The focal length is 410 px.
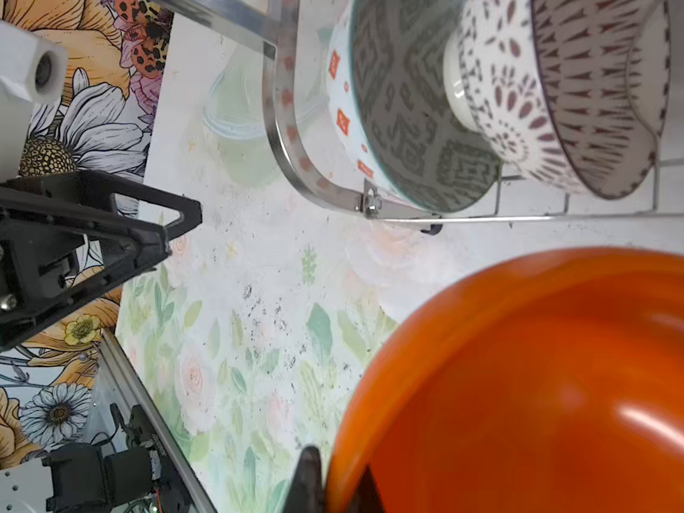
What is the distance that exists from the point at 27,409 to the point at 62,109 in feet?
1.695

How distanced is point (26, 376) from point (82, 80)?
1.640ft

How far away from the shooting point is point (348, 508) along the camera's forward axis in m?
0.075

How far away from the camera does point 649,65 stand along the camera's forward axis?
17.8 cm

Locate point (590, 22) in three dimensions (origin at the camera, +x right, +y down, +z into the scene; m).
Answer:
(0.113, -0.100, 0.183)

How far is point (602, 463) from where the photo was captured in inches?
5.13

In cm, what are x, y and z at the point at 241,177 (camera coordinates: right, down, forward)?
(-12.2, -9.0, 48.1)

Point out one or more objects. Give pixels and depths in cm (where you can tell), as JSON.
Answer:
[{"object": "plain orange bowl", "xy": [610, 418], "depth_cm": 12.8}, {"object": "orange-white bowl", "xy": [337, 60], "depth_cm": 16.5}, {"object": "lattice bowl", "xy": [573, 35]}]

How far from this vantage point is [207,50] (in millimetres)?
554

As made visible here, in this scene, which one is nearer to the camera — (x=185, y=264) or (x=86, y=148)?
(x=185, y=264)

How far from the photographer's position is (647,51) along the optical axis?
0.177m

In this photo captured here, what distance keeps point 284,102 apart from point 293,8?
0.045 metres

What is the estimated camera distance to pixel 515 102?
0.128 meters

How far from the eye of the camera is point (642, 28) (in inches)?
6.88

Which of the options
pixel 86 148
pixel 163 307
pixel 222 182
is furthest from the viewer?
pixel 86 148

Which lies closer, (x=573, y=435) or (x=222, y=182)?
(x=573, y=435)

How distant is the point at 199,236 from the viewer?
54.4cm

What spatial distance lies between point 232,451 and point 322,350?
0.190m
